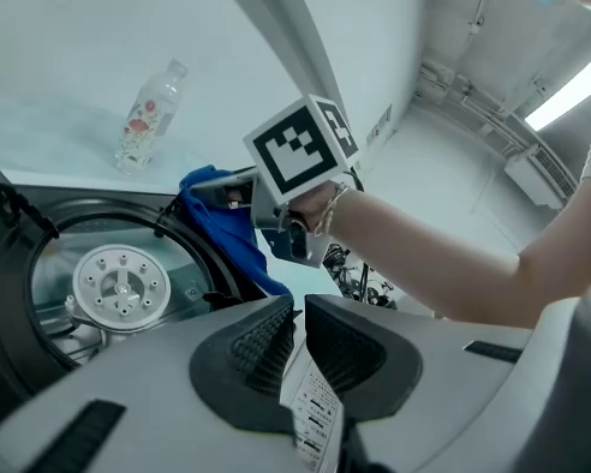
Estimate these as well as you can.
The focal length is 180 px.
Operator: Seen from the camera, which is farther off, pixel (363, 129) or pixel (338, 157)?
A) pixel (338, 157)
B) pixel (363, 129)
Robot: B) pixel (363, 129)
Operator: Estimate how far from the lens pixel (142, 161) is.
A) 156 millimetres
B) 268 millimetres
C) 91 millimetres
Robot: B) 268 millimetres
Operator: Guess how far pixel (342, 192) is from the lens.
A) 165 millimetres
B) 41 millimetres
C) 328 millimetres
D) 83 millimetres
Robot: A) 165 millimetres
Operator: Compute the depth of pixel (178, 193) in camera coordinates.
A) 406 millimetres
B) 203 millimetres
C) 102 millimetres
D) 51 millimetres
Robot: B) 203 millimetres
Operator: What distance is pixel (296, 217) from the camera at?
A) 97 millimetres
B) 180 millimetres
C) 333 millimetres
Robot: B) 180 millimetres
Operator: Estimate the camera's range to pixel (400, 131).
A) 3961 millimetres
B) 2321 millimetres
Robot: B) 2321 millimetres
